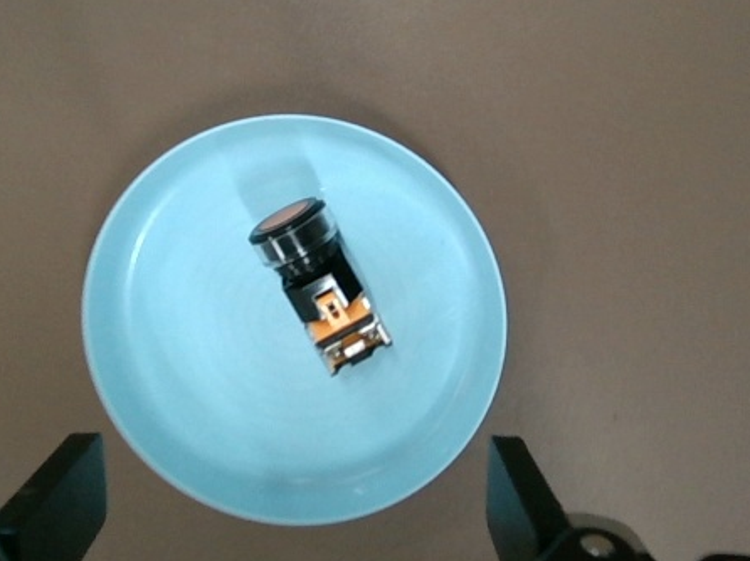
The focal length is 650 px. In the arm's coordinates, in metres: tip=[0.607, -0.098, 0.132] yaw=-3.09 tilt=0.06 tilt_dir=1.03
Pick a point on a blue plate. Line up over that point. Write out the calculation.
Blue plate: pixel (217, 387)
Spot straight below the gripper: (320, 341)
Error right in the picture ≈ -0.051 m
Error up in the picture ≈ -0.033 m
Picture right, in the arm's axes = (cos(yaw), sin(yaw)) = (cos(-3.09), sin(-3.09)) = (-0.999, -0.052)
Picture up, in the arm's axes = (-sin(yaw), cos(yaw)) = (0.052, -0.999)
Move = error right × picture right + error up × picture up = -0.051 × (-0.999, -0.052) + (-0.033) × (0.052, -0.999) = (0.049, 0.036) m
New position = tip + move = (0.607, -0.098) + (0.049, 0.036) = (0.656, -0.062) m
Distance to move = √(0.049² + 0.036²) = 0.061 m
Lined up before moving (within 0.02 m)? 0.061 ≥ 0.02, so no
